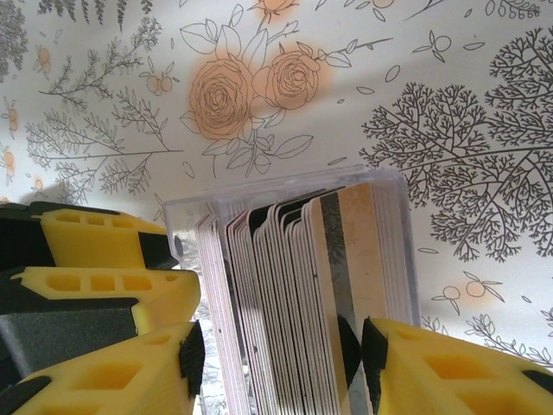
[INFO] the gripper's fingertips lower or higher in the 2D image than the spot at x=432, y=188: lower
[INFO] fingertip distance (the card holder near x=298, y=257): 0.9 inches
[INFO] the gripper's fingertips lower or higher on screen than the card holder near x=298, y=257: lower
